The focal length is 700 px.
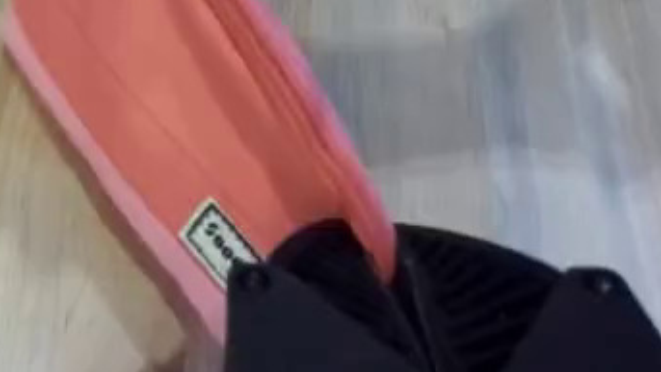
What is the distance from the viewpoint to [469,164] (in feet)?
1.161

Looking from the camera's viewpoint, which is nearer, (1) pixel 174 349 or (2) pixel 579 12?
(1) pixel 174 349

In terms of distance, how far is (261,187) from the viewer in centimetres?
20.7

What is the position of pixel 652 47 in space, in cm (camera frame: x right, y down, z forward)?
(17.8, -7.8, 43.3)

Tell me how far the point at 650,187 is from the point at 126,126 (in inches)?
10.95

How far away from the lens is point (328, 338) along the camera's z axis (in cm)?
14.2

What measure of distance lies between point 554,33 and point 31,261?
1.000ft

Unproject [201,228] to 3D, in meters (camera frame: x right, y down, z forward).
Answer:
(-0.040, 0.013, 0.213)

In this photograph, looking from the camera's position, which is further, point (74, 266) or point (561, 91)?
point (561, 91)

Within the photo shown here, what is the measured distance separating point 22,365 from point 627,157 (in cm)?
30.9

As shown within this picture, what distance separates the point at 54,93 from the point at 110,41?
0.108 ft

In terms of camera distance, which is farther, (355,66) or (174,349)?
(355,66)

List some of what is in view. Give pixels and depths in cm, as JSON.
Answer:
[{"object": "small white label", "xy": [220, 241], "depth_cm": 21.2}, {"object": "bag", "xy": [162, 53], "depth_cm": 21.0}]

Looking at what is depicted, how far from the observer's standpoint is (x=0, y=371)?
241 millimetres

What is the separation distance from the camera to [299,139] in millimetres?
200

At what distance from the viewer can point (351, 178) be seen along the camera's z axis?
196 mm

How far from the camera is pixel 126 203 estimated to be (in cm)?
22.3

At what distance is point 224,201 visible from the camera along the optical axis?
210 mm
